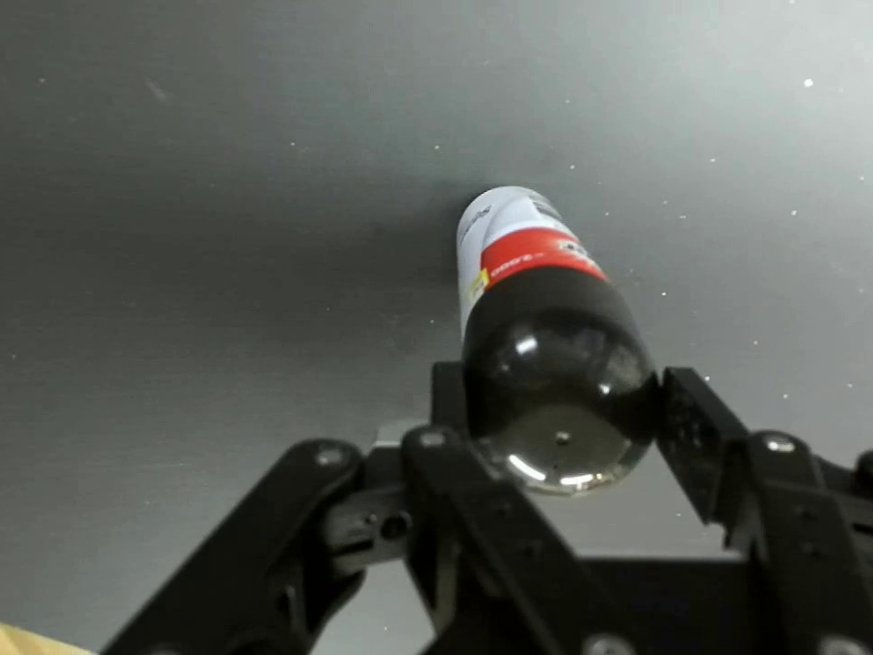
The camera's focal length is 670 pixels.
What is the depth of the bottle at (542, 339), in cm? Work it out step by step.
True size: about 4.5 cm
Edges: (463, 344), (637, 335)
Size in pixels = sqrt((637 - 463)^2 + (344 - 335)^2) = 174 px
Depth = focal length * true size / size in pixels = 670 * 4.5 / 174 = 17.3 cm
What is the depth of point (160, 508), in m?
0.395
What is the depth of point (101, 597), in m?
0.422
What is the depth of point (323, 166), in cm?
31.9
